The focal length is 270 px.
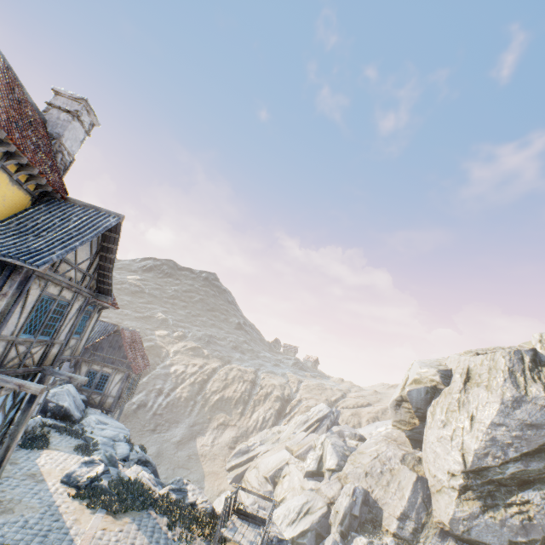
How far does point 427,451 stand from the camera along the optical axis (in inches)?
967

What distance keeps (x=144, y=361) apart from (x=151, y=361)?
33736 millimetres

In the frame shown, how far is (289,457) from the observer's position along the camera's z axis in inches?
1347

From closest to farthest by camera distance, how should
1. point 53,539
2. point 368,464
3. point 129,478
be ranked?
point 53,539 < point 129,478 < point 368,464

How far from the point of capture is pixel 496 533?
18.0 metres

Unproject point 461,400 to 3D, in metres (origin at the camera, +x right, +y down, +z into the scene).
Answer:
(16.69, 11.29, 24.00)

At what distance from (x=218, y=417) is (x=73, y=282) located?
43911mm

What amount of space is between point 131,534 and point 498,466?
2345 centimetres

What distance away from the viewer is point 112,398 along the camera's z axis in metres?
20.8

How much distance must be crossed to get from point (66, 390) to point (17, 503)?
31.9ft

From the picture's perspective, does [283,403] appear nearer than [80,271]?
No

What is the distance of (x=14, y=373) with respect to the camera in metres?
8.33

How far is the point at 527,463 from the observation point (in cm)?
1844

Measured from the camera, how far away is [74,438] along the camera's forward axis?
14.6 meters

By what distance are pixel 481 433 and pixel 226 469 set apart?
98.4 feet

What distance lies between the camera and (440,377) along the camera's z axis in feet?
92.8

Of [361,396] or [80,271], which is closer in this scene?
[80,271]

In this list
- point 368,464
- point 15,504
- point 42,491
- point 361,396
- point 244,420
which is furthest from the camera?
point 361,396

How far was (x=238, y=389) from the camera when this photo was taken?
55.0 metres

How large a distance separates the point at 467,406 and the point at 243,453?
97.3 ft

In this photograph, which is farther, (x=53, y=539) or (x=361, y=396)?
(x=361, y=396)

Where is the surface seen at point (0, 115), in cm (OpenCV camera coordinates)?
(-707, -409, 709)

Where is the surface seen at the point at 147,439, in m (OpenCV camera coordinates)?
(-17.21, 23.08, 37.59)
